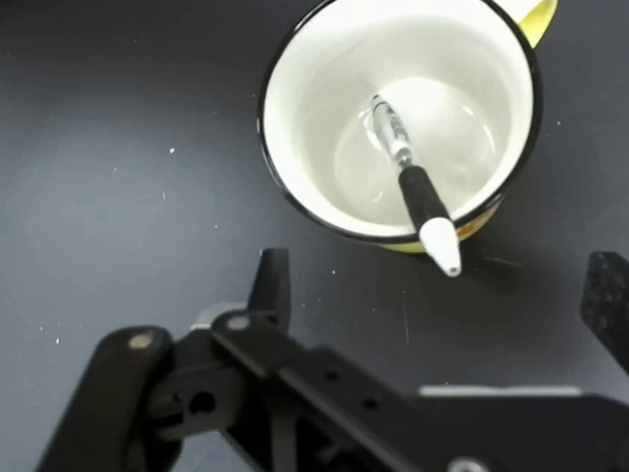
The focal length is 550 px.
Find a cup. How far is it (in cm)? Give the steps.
Pixel: (412, 40)
Endpoints: (263, 83), (540, 120)
Apparent span = √((540 - 263)² + (120 - 83)²) = 279 px
True span ≈ 9.5 cm
Depth = focal length × true span / apparent span = 550 × 9.5 / 279 = 18.7 cm
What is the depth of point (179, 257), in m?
0.290
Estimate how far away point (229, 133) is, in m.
0.297
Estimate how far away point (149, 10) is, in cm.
32.6
